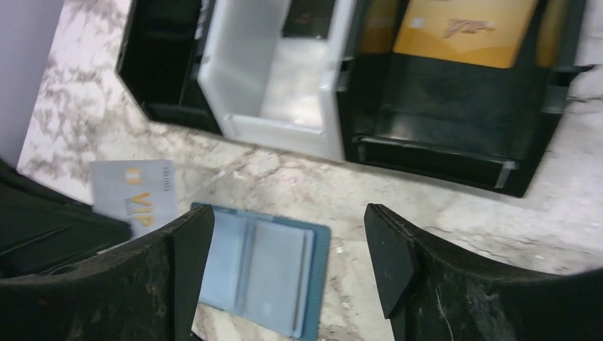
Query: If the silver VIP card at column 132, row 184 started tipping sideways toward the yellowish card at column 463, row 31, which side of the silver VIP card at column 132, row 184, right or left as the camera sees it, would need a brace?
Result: right
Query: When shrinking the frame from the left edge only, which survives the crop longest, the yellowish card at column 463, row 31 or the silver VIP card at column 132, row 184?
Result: the yellowish card
